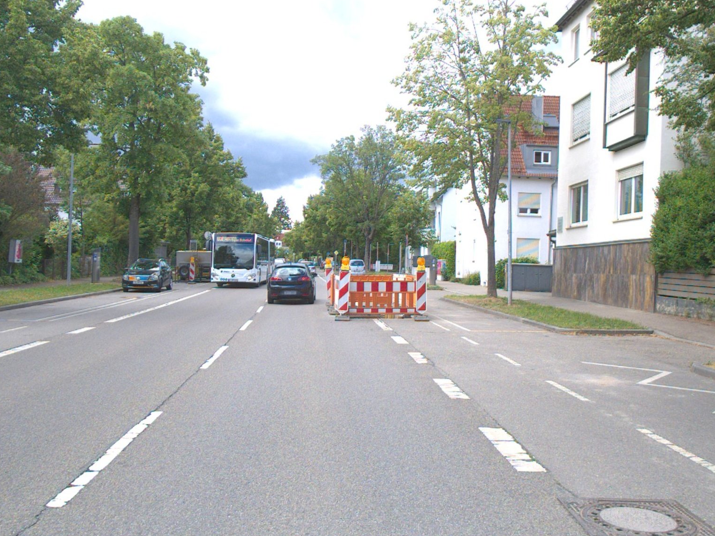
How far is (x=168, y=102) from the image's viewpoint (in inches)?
1650

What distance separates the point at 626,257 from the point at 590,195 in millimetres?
4352

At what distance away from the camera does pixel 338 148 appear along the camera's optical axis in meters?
78.9

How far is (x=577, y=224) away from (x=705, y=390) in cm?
2081

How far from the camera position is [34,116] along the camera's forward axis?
2356 cm

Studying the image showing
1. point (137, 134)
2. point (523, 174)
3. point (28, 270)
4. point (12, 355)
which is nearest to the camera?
point (12, 355)

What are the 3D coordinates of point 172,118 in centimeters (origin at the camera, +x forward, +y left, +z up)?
(4194, 1025, 792)

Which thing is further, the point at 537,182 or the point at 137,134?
the point at 537,182

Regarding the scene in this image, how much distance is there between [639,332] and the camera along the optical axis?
56.1ft

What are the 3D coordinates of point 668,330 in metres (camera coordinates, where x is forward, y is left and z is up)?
(17.34, -7.05, -1.35)

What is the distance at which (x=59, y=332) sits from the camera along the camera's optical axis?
16.2 meters

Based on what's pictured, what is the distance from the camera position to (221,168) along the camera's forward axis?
197ft

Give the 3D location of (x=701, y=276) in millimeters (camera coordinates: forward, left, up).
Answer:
(19659, -8862, -201)

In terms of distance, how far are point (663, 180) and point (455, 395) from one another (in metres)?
15.6

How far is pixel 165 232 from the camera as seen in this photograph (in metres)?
59.8

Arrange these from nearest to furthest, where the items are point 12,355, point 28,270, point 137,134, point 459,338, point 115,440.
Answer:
point 115,440, point 12,355, point 459,338, point 28,270, point 137,134

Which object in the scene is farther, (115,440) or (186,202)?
(186,202)

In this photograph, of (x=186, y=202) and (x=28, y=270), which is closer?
(x=28, y=270)

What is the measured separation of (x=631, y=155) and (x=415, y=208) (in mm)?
26151

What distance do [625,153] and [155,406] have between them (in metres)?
20.7

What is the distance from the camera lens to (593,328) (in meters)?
17.5

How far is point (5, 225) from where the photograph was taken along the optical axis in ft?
111

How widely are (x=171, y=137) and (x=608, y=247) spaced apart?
30144mm
